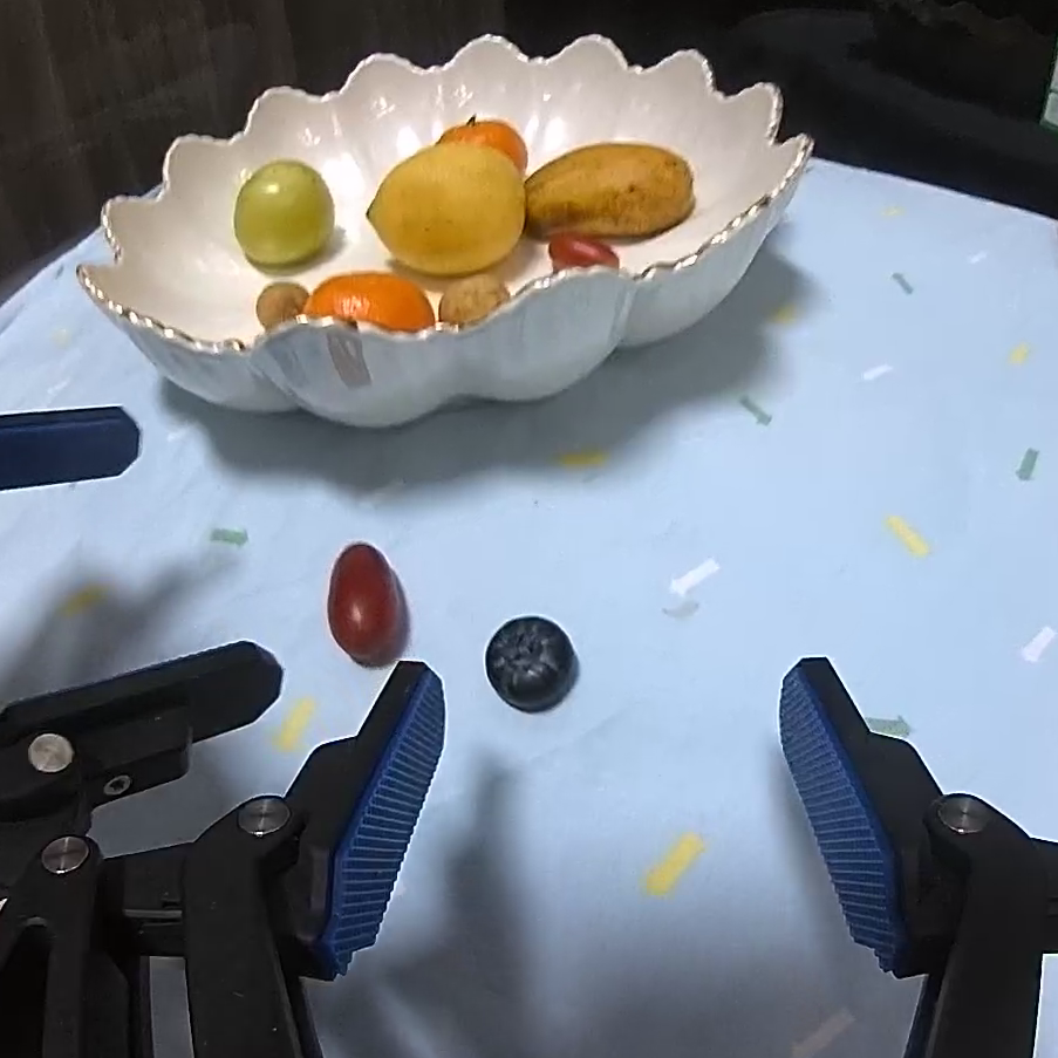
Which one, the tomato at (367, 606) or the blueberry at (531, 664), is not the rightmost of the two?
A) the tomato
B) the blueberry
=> A)
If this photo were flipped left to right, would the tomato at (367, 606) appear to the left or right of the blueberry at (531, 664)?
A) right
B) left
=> A)
